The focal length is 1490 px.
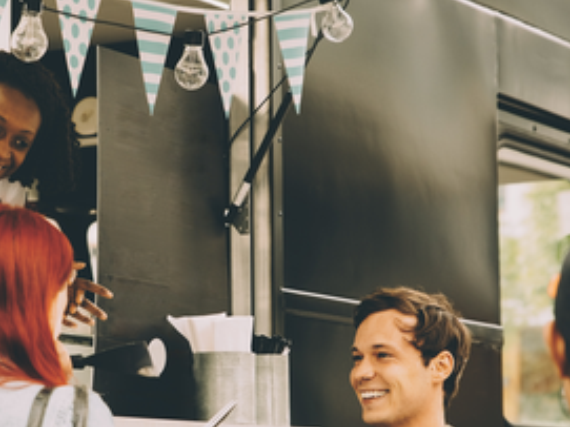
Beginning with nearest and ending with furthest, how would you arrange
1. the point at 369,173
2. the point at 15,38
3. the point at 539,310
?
the point at 15,38
the point at 369,173
the point at 539,310

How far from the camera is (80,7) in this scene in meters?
5.02

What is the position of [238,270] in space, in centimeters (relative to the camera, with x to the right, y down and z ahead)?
(-19, 23, 601)

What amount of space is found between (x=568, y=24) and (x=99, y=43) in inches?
142

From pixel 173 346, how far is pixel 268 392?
1.38 ft

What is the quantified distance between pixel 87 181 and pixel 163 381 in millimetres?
792

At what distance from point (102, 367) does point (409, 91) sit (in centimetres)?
234

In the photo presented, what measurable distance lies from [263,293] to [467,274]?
1.65m

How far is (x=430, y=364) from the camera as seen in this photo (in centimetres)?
391

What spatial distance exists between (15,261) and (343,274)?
3.47 metres

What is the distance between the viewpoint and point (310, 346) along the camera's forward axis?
6122 millimetres

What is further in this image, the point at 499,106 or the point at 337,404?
the point at 499,106

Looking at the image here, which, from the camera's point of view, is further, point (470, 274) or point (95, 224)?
point (470, 274)

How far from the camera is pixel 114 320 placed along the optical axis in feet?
17.7

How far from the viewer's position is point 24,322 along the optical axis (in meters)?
3.01

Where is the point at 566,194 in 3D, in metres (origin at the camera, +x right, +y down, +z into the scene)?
(1.67, -0.11, 9.05)

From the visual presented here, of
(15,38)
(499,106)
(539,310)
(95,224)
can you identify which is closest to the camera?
(15,38)

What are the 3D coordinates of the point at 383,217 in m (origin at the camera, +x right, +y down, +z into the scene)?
(0.44, 0.02, 6.68)

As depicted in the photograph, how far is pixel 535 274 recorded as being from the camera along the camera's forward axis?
35.8 feet

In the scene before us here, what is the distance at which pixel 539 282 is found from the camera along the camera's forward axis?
38.1ft

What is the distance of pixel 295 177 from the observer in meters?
6.18

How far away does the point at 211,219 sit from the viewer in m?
5.96
